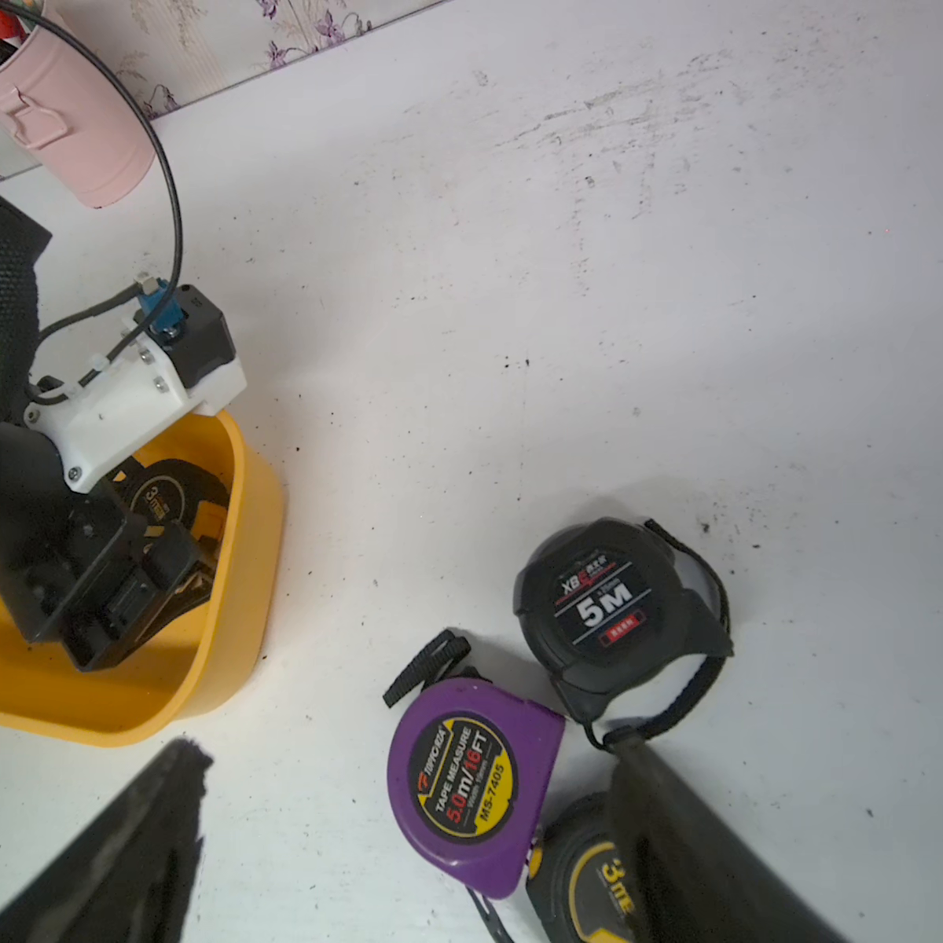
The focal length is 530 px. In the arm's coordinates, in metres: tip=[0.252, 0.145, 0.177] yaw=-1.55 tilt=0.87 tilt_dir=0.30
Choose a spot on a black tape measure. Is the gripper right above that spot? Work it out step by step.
Black tape measure: at (607, 603)
Spot straight below the gripper: (501, 723)
Gap right in the picture ≈ 0.047 m
Gap up in the picture ≈ 0.043 m
Picture right, in the arm's axes = (cos(yaw), sin(yaw)) = (cos(-1.55), sin(-1.55)) = (0.021, -1.000)
Picture up, in the arm's axes = (-sin(yaw), cos(yaw)) = (1.000, 0.021)
Move = gap right × picture right + gap up × picture up = 0.047 × (0.021, -1.000) + 0.043 × (1.000, 0.021) = (0.044, -0.046) m
Target = tip + move = (0.252, 0.145) + (0.044, -0.046) = (0.296, 0.099) m
Length of the move = √(0.044² + (-0.046)²) = 0.064 m
Lined up (within 0.02 m)? 0.064 ≥ 0.02, so no
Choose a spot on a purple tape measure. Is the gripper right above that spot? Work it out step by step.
Purple tape measure: at (460, 785)
Spot straight below the gripper: (501, 723)
Gap right in the picture ≈ -0.017 m
Gap up in the picture ≈ -0.022 m
Picture right, in the arm's axes = (cos(yaw), sin(yaw)) = (cos(-1.55), sin(-1.55)) = (0.021, -1.000)
Picture up, in the arm's axes = (-sin(yaw), cos(yaw)) = (1.000, 0.021)
Move = gap right × picture right + gap up × picture up = -0.017 × (0.021, -1.000) + (-0.022) × (1.000, 0.021) = (-0.022, 0.017) m
Target = tip + move = (0.252, 0.145) + (-0.022, 0.017) = (0.230, 0.162) m
Length of the move = √((-0.022)² + 0.017²) = 0.028 m
Lined up (within 0.02 m)? 0.028 ≥ 0.02, so no
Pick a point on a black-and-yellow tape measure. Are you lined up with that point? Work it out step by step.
Black-and-yellow tape measure: at (584, 882)
Spot straight below the gripper: (501, 723)
Gap right in the picture ≈ 0.028 m
Gap up in the picture ≈ -0.049 m
Picture right, in the arm's axes = (cos(yaw), sin(yaw)) = (cos(-1.55), sin(-1.55)) = (0.021, -1.000)
Picture up, in the arm's axes = (-sin(yaw), cos(yaw)) = (1.000, 0.021)
Move = gap right × picture right + gap up × picture up = 0.028 × (0.021, -1.000) + (-0.049) × (1.000, 0.021) = (-0.048, -0.029) m
Target = tip + move = (0.252, 0.145) + (-0.048, -0.029) = (0.204, 0.116) m
Length of the move = √((-0.048)² + (-0.029)²) = 0.056 m
Lined up (within 0.02 m)? 0.056 ≥ 0.02, so no
